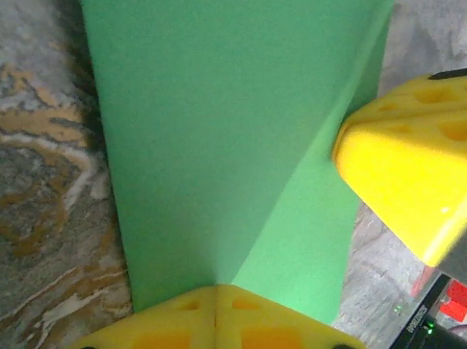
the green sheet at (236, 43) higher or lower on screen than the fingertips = higher
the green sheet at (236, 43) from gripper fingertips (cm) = 6.2
